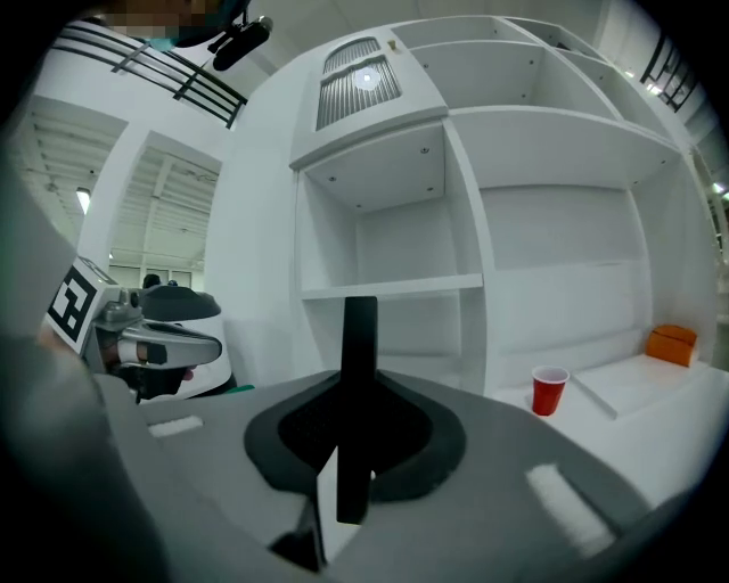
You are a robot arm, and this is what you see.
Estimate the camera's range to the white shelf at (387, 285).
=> About 22.1 cm.
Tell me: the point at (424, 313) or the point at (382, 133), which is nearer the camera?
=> The closer one is the point at (382, 133).
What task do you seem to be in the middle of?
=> Possibly picking up or arranging items at a shelving unit
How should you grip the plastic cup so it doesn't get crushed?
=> Gently, by its sides
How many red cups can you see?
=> One
